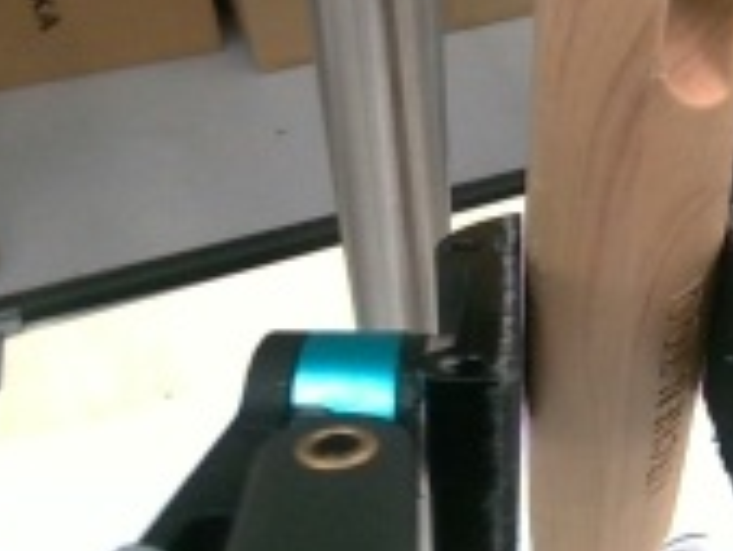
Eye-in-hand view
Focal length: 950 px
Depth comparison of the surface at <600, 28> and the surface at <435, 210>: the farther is the surface at <435, 210>.
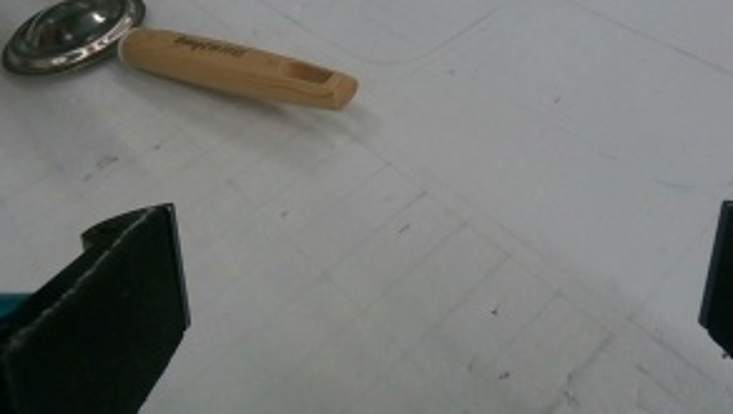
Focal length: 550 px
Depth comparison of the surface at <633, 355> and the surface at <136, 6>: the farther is the surface at <136, 6>.
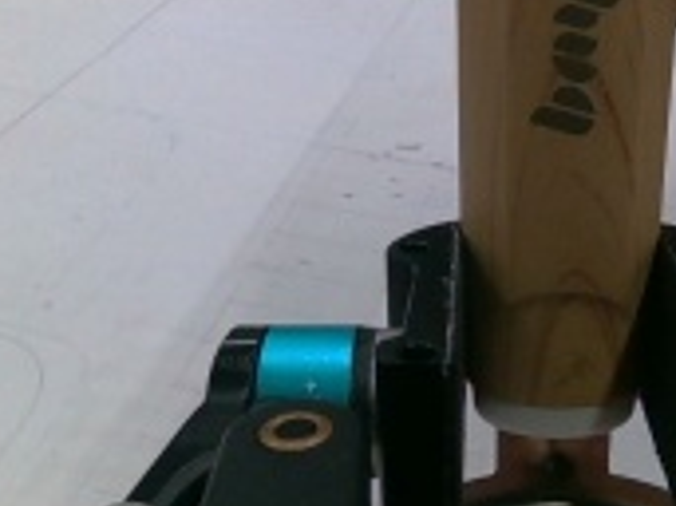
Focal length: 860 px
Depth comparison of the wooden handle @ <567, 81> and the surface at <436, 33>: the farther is the surface at <436, 33>.
